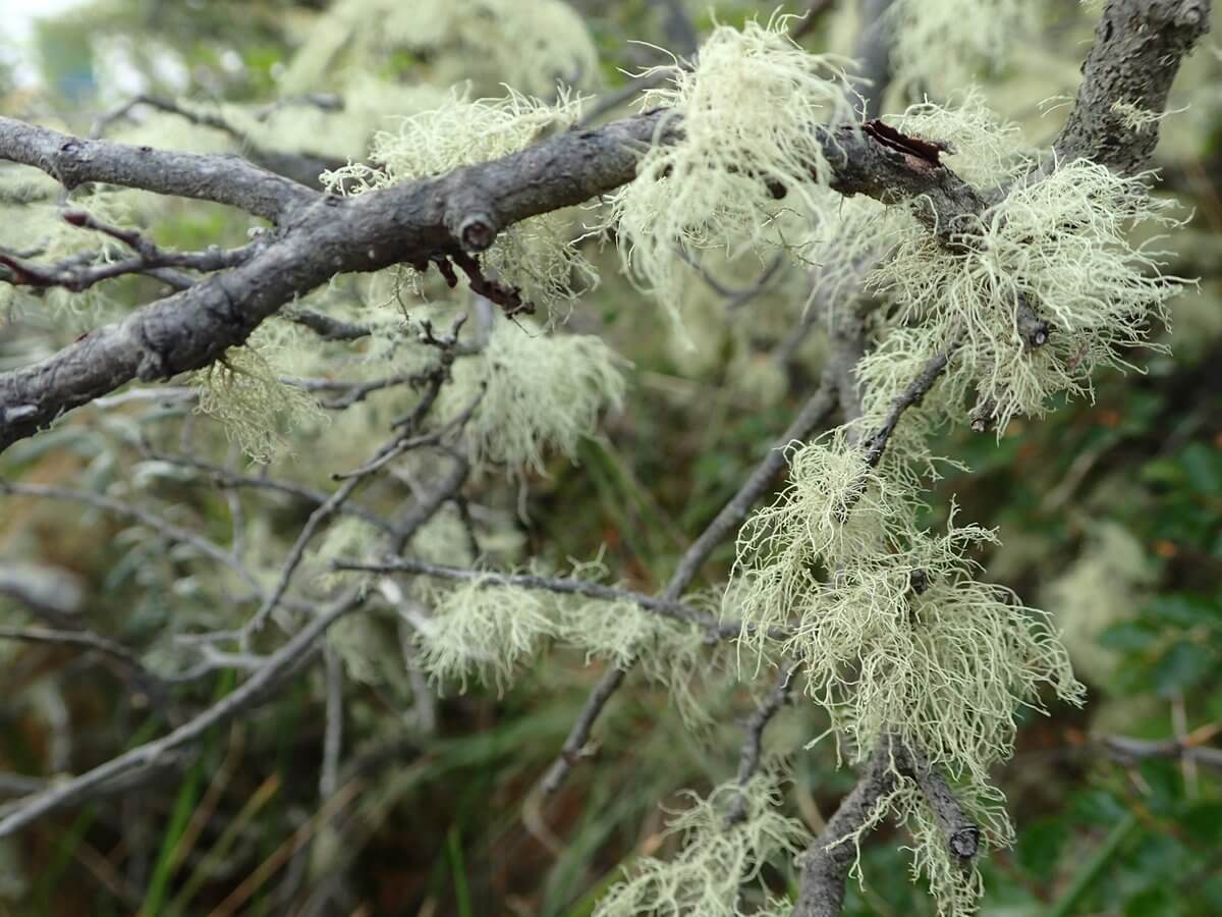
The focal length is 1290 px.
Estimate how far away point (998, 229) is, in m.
0.335
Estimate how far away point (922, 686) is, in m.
0.330
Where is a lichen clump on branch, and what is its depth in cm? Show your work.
Location: (728, 155)
Edges: (643, 285), (799, 48)
Size in the image = √((799 - 643)² + (285 - 48)²) = 284 px
True size ≈ 6.6 cm
Depth = focal length · true size / size in the image = 1290 · 6.6 / 284 = 30.0 cm
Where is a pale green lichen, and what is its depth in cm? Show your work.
Location: (1041, 273)
Edges: (857, 371), (1175, 224)
Size in the image = √((1175 - 857)² + (371 - 224)²) = 350 px
True size ≈ 9.0 cm
Depth = focal length · true size / size in the image = 1290 · 9.0 / 350 = 33.2 cm
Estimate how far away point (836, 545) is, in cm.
33.7
